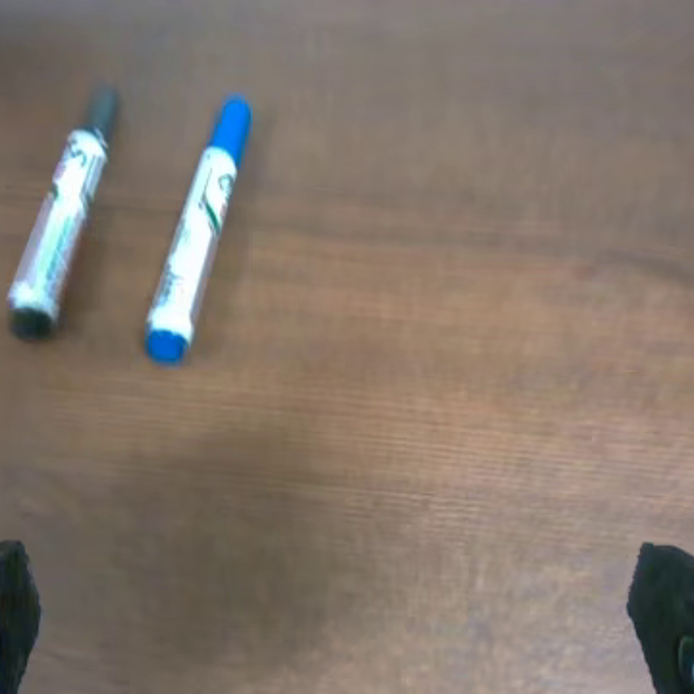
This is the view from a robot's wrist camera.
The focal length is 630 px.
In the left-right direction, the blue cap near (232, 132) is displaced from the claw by five centimetres left.
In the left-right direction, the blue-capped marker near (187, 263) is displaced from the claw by six centimetres left.
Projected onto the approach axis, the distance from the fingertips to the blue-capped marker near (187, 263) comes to sixteen centimetres.
